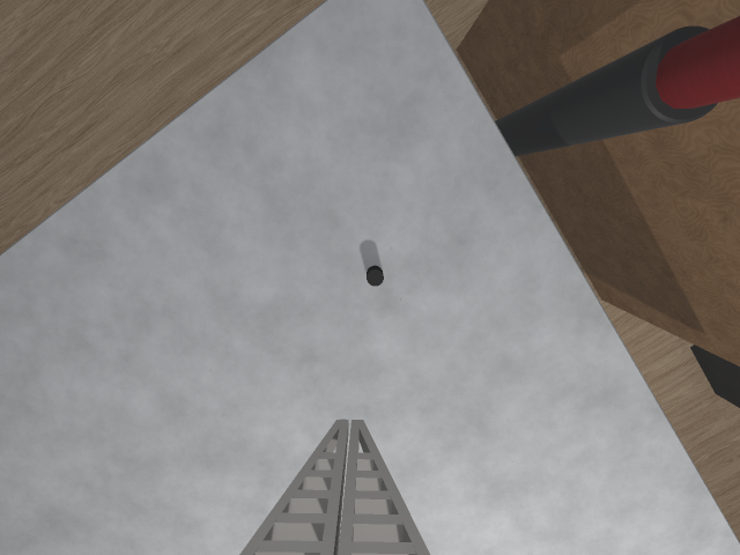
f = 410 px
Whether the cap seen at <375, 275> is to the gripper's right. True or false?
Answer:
true
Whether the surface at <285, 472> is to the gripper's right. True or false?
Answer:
false
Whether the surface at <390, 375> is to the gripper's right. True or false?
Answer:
true
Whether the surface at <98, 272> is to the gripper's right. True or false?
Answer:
false
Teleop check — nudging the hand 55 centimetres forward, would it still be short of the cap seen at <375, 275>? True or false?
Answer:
false
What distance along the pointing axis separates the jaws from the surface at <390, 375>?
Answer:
~0.305 metres
